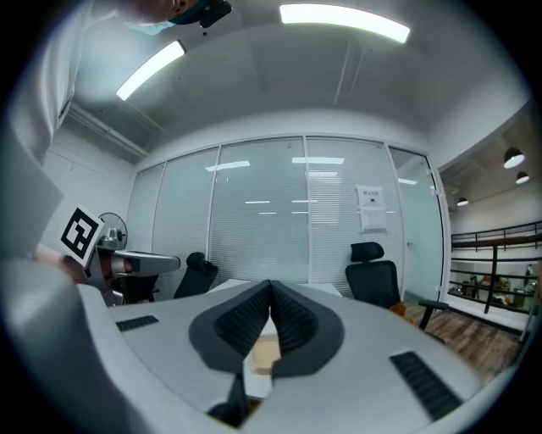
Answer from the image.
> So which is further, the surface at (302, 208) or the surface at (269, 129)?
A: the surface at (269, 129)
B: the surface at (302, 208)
A
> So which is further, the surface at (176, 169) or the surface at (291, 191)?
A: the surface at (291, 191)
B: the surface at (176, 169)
B
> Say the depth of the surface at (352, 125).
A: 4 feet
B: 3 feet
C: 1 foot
A
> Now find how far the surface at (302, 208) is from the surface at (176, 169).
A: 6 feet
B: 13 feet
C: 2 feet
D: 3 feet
A
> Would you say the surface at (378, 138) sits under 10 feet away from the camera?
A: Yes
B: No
A
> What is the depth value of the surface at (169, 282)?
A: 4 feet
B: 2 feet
A
